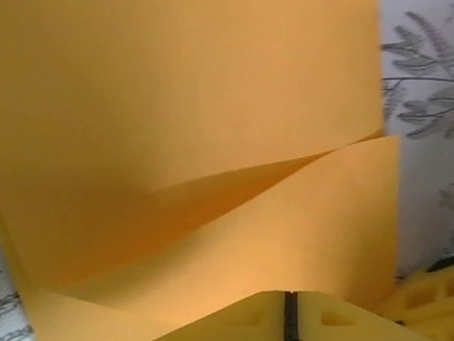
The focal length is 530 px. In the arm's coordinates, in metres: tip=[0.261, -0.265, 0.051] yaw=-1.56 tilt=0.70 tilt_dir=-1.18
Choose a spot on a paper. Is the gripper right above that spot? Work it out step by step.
Paper: at (156, 3)
Where the gripper would land: (206, 258)
Error right in the image ≈ -0.007 m
Error up in the image ≈ 0.055 m
Image right, in the arm's axes = (cos(yaw), sin(yaw)) = (cos(-1.56), sin(-1.56)) = (0.011, -1.000)
Image up, in the arm's axes = (-sin(yaw), cos(yaw)) = (1.000, 0.011)
Move = error right × image right + error up × image up = -0.007 × (0.011, -1.000) + 0.055 × (1.000, 0.011) = (0.055, 0.008) m
Target = tip + move = (0.261, -0.265) + (0.055, 0.008) = (0.316, -0.257) m
Distance to move = √(0.055² + 0.008²) = 0.056 m
Lined up (within 0.02 m)? 0.056 ≥ 0.02, so no
